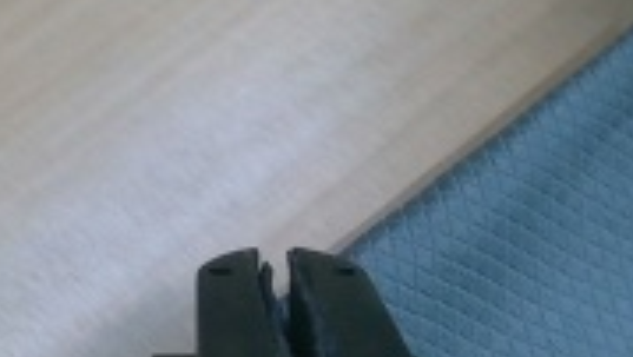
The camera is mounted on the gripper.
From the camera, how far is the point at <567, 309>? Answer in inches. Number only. 4.4
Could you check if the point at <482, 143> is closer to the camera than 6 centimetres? No
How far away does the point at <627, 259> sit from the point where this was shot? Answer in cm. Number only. 11.8
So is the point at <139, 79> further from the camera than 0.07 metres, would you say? Yes
